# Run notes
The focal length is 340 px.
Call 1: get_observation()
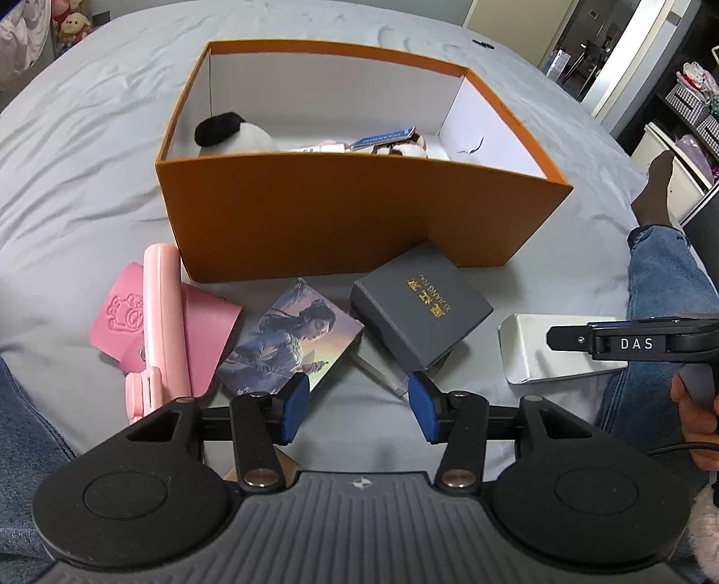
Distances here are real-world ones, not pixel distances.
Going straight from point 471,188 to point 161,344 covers 22cm.
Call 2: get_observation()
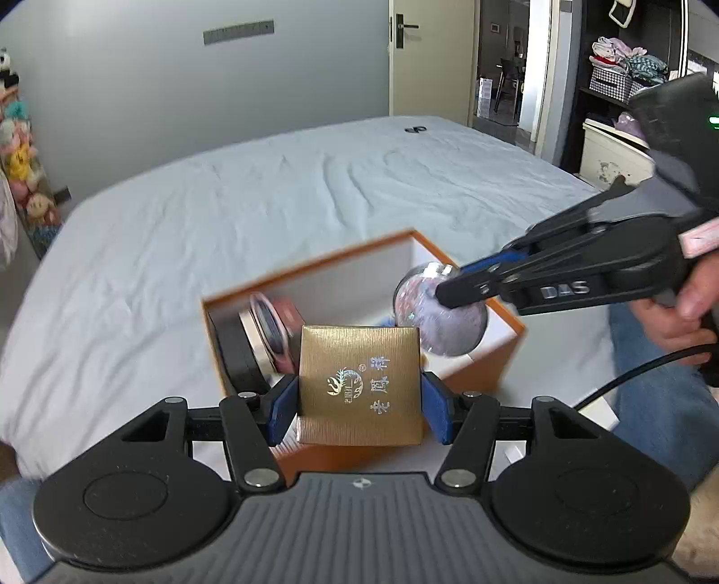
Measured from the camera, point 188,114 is 150cm away.
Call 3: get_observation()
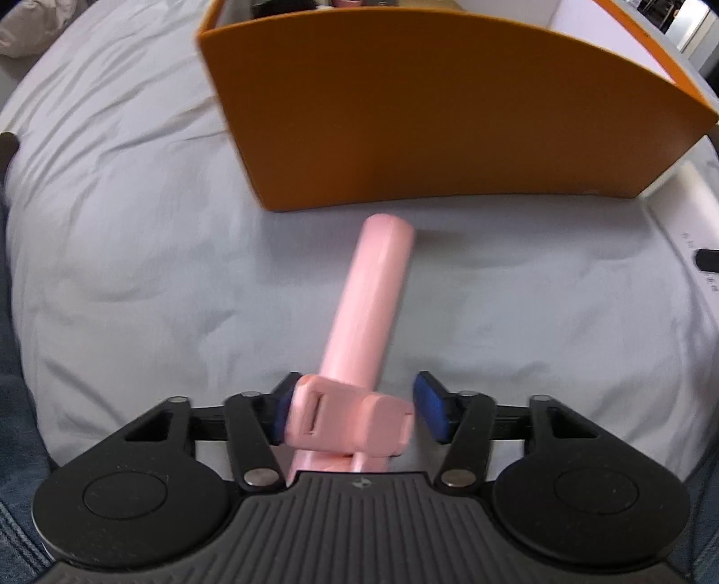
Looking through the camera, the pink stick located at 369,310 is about 14cm away.
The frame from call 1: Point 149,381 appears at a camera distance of 16cm.
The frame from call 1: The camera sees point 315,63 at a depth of 28cm.
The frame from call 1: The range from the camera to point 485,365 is 26cm.
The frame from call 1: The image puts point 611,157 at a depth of 65cm.
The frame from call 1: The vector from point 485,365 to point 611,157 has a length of 82cm.
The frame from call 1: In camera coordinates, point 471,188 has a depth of 21cm.
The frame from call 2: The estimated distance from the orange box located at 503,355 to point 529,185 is 74cm.
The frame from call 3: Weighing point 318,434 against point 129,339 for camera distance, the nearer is point 318,434.
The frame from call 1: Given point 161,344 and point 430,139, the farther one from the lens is point 430,139.
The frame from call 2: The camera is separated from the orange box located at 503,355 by 32cm.
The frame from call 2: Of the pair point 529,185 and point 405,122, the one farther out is point 405,122.
